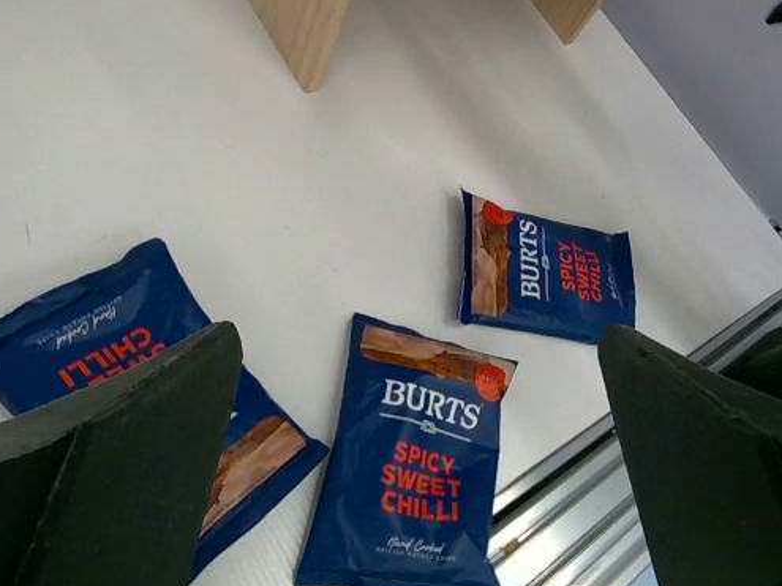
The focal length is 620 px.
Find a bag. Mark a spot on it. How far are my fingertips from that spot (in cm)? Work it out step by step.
Where the fingertips would meet: at (424, 335), depth ≈ 14.9 cm
Bag: at (403, 517), depth ≈ 40.4 cm
Ahead = object depth - fingertip depth = 40.4 - 14.9 = 25.5 cm
Right of the fingertips ≈ -1.7 cm
Down from the fingertips ≈ 15.3 cm
Straight-line distance = √(ahead² + right² + down²) = √(25.5² + (-1.7)² + 15.3²) = 29.8 cm
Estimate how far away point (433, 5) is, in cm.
72.9
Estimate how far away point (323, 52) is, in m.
0.546
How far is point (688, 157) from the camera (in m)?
0.789
